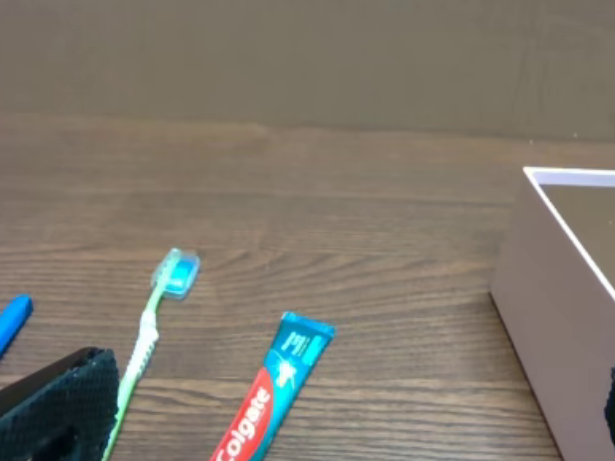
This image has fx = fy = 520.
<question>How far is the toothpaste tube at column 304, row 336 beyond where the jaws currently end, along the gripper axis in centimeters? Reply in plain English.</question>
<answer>17.5 cm forward.</answer>
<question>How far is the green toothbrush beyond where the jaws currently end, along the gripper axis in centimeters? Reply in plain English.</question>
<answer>22.9 cm forward.</answer>
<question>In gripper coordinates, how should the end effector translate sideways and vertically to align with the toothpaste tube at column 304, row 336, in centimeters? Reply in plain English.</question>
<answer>Go 3.4 cm left and 14.2 cm down.</answer>
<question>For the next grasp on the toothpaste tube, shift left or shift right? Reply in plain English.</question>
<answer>Confirmed: left.</answer>
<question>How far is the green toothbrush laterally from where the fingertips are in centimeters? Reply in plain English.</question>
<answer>12.8 cm left, roughly.</answer>
